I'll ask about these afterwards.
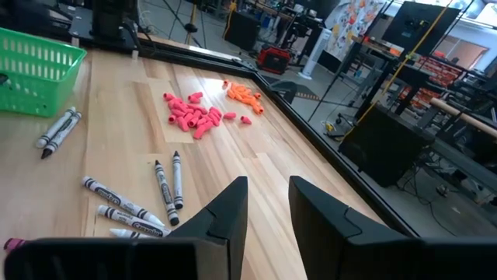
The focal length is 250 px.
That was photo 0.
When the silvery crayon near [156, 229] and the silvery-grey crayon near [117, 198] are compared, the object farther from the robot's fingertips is the silvery-grey crayon.
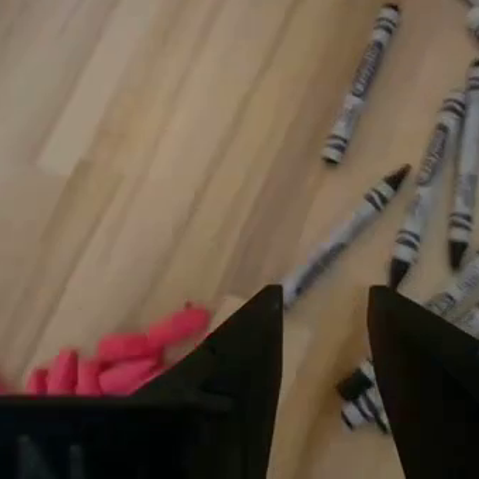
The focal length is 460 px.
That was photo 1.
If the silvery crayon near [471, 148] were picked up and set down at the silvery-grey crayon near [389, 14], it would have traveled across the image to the left.
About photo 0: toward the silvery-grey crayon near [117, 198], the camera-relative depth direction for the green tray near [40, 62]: closer
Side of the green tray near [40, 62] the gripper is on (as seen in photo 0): right
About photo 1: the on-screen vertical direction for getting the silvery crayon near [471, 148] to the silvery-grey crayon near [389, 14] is up
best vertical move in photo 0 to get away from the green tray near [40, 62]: down
